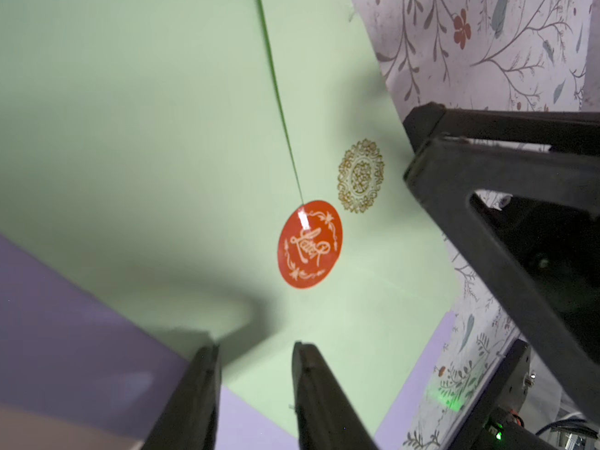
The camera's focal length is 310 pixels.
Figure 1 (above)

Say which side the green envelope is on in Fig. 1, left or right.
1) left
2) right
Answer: 1
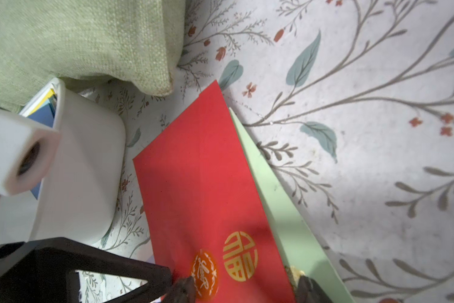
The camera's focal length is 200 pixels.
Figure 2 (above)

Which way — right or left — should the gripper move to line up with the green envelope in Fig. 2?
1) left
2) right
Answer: 2
